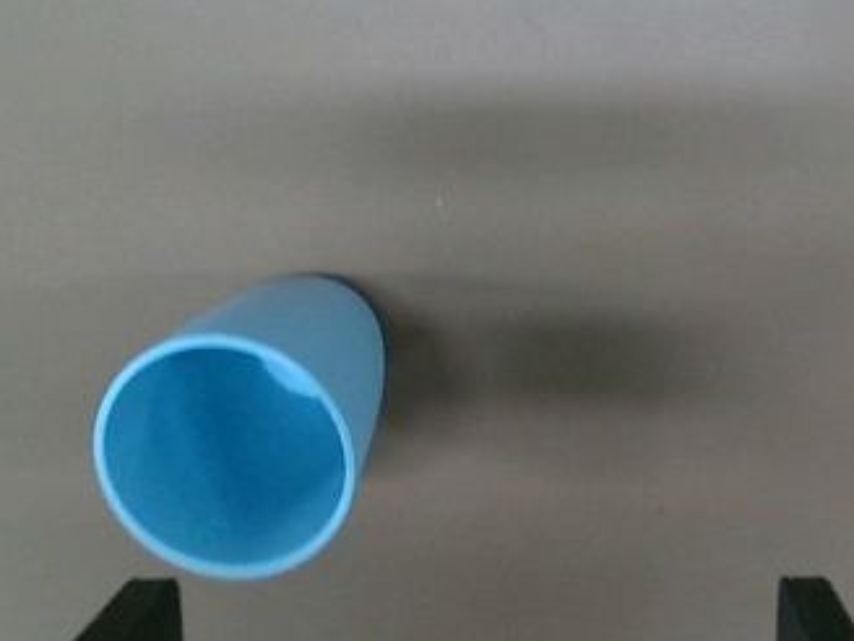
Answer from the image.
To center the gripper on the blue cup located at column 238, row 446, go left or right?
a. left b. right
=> a
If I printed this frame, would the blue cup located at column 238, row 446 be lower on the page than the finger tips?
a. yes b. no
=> b
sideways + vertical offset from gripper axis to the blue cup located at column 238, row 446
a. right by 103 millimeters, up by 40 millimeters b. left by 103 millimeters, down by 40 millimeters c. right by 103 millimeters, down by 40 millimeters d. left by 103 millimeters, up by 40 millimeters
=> b
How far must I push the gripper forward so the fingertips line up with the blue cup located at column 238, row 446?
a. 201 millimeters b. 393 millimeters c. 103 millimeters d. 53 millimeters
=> a
